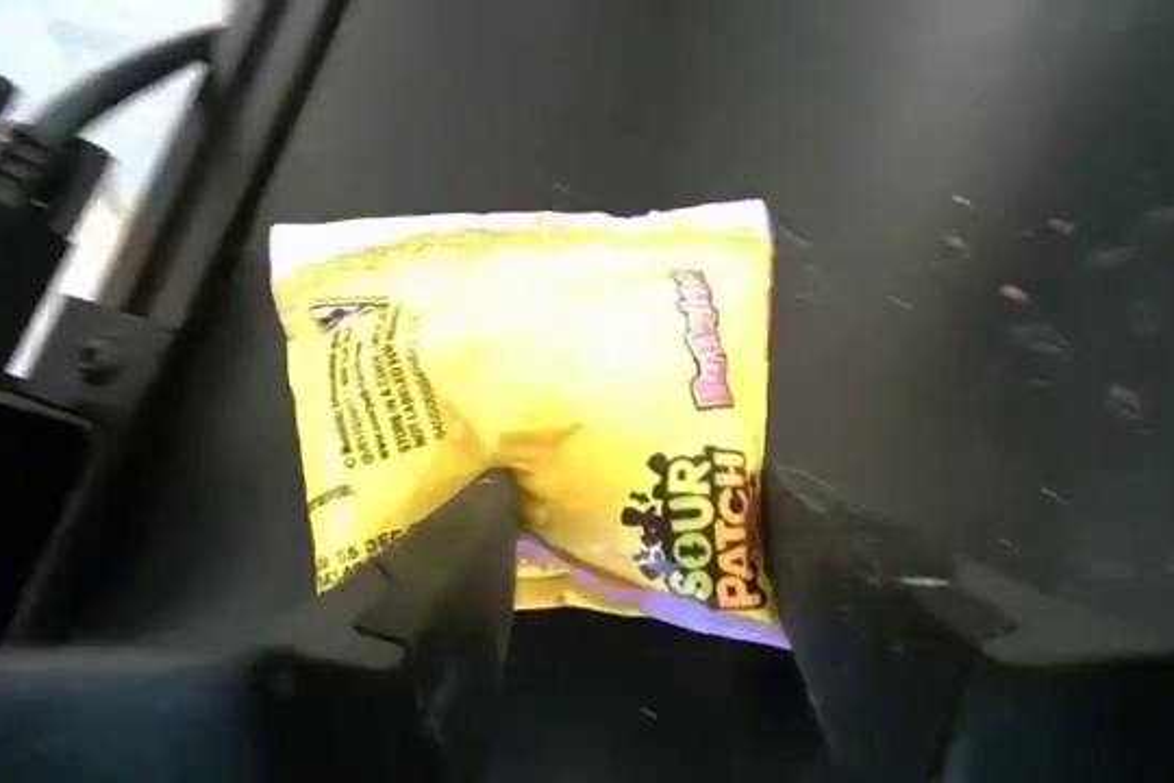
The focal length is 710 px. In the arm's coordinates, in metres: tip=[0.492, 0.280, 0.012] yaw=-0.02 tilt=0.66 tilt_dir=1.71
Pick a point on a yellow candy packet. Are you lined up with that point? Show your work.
Yellow candy packet: pixel (551, 392)
Going straight down, the gripper lands at: (635, 507)
Gap right in the picture ≈ -0.011 m
Gap up in the picture ≈ 0.017 m
Picture right, in the arm's axes = (cos(yaw), sin(yaw)) = (cos(-0.02), sin(-0.02)) = (1.000, -0.020)
Picture up, in the arm's axes = (-sin(yaw), cos(yaw)) = (0.020, 1.000)
Move = gap right × picture right + gap up × picture up = -0.011 × (1.000, -0.020) + 0.017 × (0.020, 1.000) = (-0.011, 0.017) m
Goal = tip + move = (0.492, 0.280) + (-0.011, 0.017) = (0.481, 0.297) m
Distance to move = √((-0.011)² + 0.017²) = 0.02025 m
Lined up (within 0.02 m)? 0.02025 ≥ 0.02, so no
